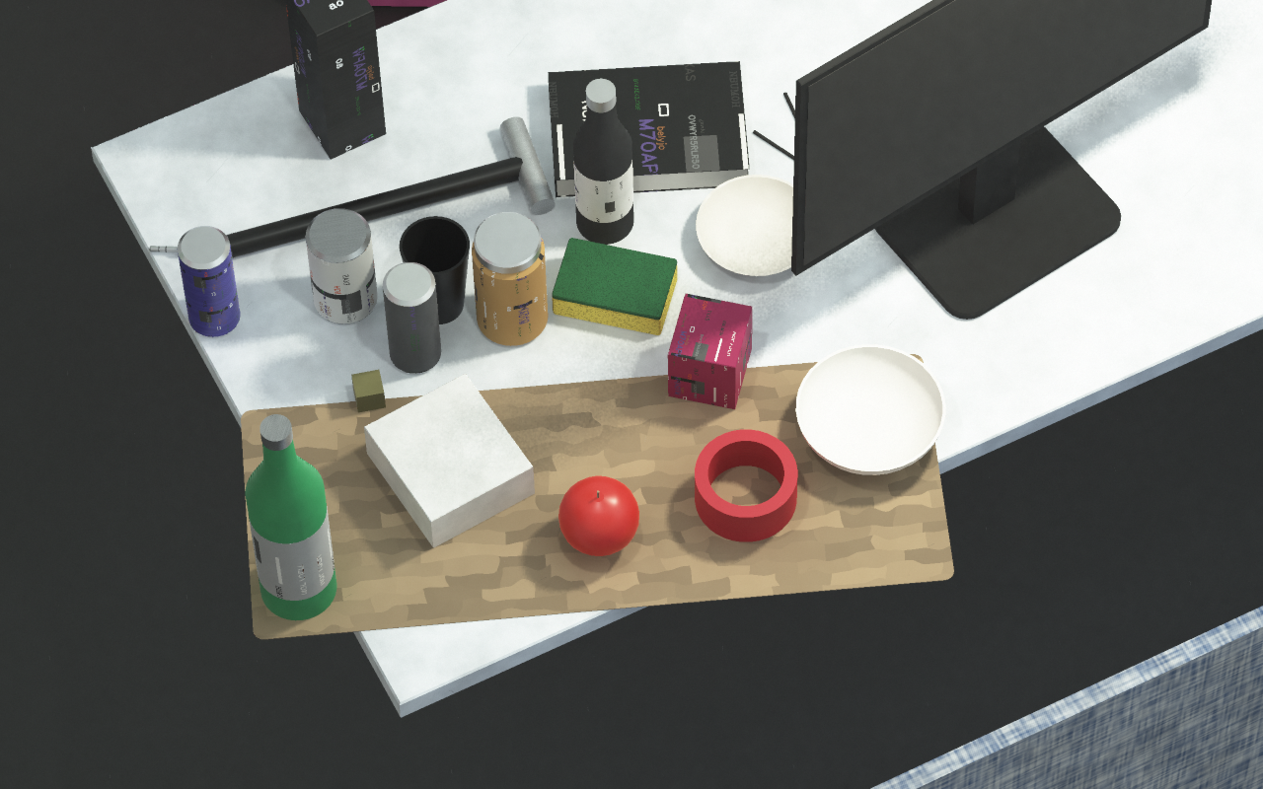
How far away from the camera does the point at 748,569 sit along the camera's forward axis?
486.5cm

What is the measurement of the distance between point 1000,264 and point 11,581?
1285 millimetres

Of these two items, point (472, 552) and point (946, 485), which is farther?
point (946, 485)

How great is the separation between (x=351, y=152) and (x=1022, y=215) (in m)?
0.705

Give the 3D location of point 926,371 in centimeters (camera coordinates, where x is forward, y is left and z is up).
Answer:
(494.0, -29.7, 2.3)

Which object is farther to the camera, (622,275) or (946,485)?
(946,485)

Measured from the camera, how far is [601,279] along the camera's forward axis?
500.9cm

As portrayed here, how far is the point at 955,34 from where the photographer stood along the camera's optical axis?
472.6 centimetres

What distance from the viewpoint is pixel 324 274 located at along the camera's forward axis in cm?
495.1

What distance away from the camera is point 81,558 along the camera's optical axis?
222.02 inches

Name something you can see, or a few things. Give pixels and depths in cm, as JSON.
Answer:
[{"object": "bottle", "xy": [290, 528], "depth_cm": 469.0}, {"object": "cup", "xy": [441, 257], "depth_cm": 501.3}]

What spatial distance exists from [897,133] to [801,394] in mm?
300

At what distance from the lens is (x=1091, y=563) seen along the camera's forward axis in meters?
5.617

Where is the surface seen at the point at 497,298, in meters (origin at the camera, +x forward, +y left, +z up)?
(4.932, 0.135, 0.097)

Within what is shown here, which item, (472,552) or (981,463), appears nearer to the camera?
(472,552)

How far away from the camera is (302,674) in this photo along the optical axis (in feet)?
18.224

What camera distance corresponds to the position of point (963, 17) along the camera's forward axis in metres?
4.712

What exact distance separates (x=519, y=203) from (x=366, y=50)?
235 millimetres
